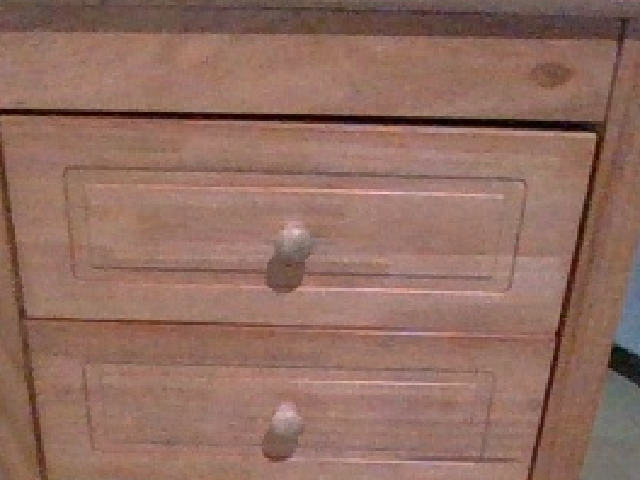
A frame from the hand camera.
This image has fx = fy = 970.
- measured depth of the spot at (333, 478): 70 centimeters
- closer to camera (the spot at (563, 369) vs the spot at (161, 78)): the spot at (161, 78)
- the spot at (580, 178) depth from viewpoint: 61 centimeters
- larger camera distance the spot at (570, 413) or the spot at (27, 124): the spot at (570, 413)
